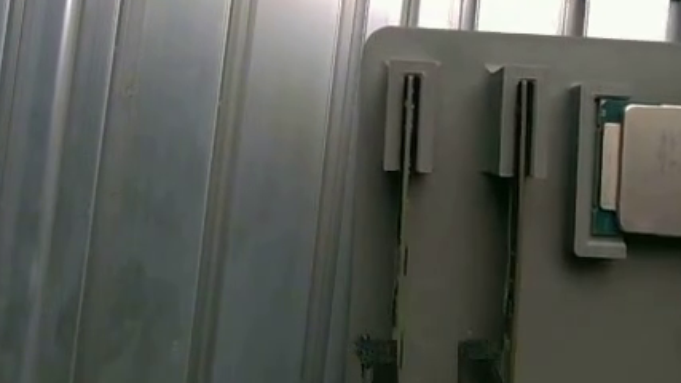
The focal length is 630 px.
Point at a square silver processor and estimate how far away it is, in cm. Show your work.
Position in the image: (677, 149)
Opposite edges: (673, 235), (677, 108)
Apparent span = sqrt((677 - 673)^2 + (235 - 108)^2) = 127 px
Physical span: about 4.2 cm
Depth = focal length * physical span / apparent span = 630 * 4.2 / 127 = 20.8 cm
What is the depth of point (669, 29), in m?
0.234
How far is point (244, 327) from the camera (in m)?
0.220
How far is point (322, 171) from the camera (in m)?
0.224
